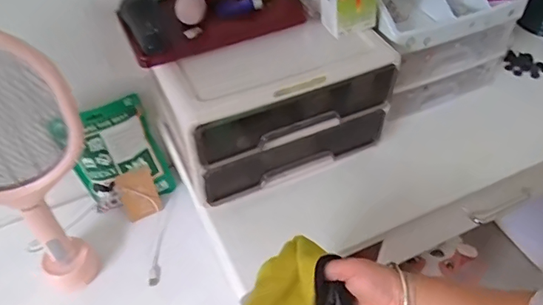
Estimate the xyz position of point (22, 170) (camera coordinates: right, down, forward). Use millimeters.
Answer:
(-345, 25, 661)

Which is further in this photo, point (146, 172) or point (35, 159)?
point (146, 172)

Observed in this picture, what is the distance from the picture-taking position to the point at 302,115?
2.268ft

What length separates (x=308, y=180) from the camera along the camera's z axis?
77.8 cm

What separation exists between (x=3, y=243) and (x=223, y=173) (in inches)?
18.69

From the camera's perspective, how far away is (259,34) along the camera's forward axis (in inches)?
27.90

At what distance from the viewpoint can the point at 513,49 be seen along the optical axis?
980mm

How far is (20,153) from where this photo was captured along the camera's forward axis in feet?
2.100

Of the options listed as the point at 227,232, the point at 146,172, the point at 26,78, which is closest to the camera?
the point at 26,78

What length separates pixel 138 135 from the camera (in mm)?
870

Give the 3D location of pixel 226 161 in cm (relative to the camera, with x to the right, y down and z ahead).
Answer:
(-6.3, 1.2, 66.7)

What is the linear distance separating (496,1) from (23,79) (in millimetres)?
708

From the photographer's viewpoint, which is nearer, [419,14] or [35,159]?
[35,159]

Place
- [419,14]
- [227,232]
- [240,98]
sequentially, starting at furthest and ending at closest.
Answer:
[419,14]
[227,232]
[240,98]

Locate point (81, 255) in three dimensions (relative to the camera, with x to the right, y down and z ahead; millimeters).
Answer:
(-329, 177, 825)

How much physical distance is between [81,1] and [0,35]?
0.578 ft

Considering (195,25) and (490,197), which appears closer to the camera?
(195,25)

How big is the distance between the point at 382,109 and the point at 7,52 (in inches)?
20.48

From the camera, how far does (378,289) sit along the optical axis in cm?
47.7

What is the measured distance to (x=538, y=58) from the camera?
95.7 centimetres

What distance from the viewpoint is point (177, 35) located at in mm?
652

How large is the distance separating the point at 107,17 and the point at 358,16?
362 mm

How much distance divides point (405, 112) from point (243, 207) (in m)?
0.330
